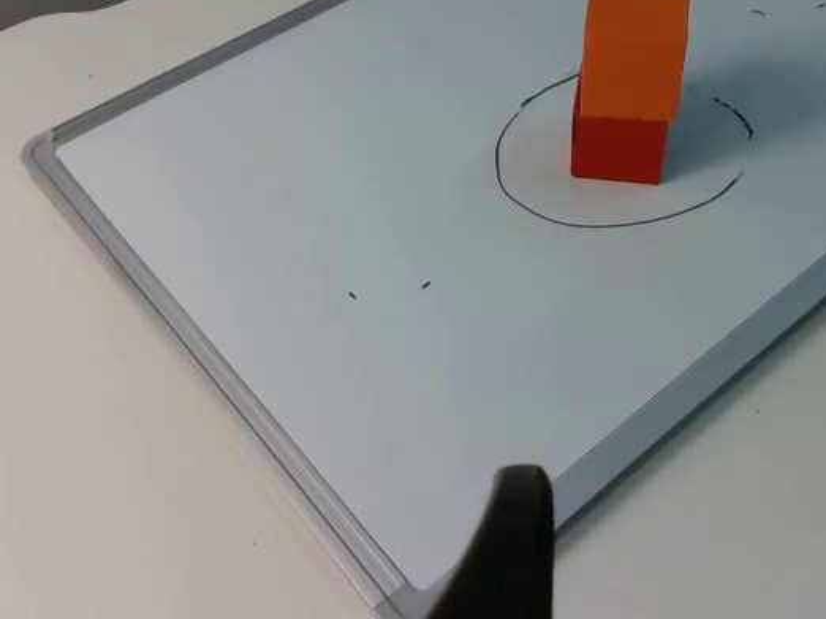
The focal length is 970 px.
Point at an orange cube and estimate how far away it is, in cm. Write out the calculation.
Position in the image: (636, 49)
Opposite edges: (579, 72), (683, 84)
Size in the image = √((683 - 579)² + (84 - 72)²) = 105 px
Real size ≈ 5.2 cm
Distance from the camera = focal length × real size / size in the image = 970 × 5.2 / 105 = 48.0 cm
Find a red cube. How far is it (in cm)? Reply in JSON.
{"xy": [616, 148], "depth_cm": 51.8}
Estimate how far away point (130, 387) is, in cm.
47.3
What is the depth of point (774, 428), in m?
0.443
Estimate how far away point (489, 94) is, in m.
0.597
